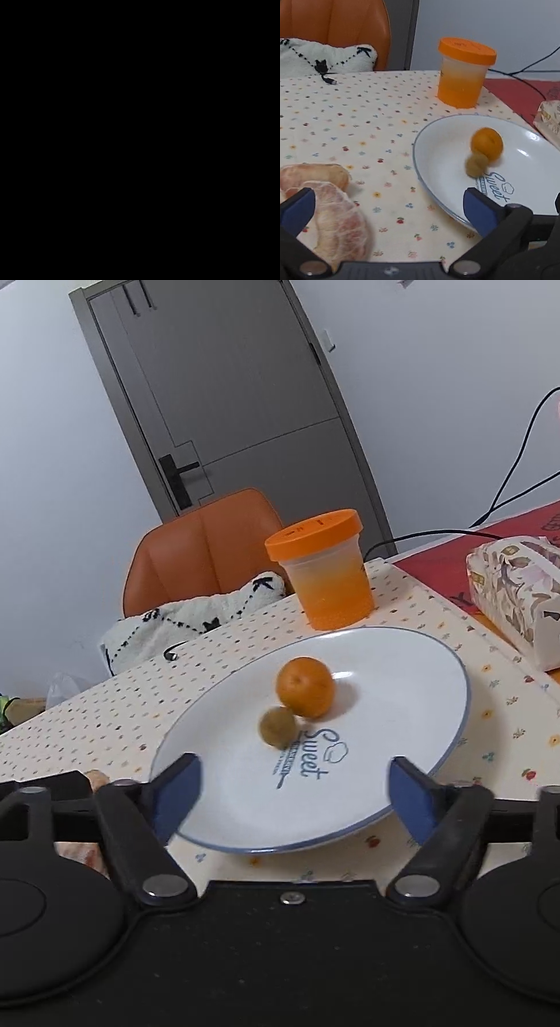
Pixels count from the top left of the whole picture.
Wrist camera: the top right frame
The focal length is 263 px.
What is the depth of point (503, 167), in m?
0.304
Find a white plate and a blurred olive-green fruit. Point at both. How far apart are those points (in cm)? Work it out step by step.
White plate: pixel (527, 137), depth ≈ 32.1 cm
Blurred olive-green fruit: pixel (478, 164), depth ≈ 27.8 cm
Offset in the image plane ≈ 9.2 cm
Depth offset = 32.1 − 27.8 = 4.3 cm
Distance = √(offset in the image plane² + depth offset²) = √(9.2² + 4.3²) = 10.2 cm
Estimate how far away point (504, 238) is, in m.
0.073
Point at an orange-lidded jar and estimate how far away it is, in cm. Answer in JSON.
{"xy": [463, 72], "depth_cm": 40.9}
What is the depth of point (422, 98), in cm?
45.4
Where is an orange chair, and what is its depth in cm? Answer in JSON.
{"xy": [330, 24], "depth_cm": 87.5}
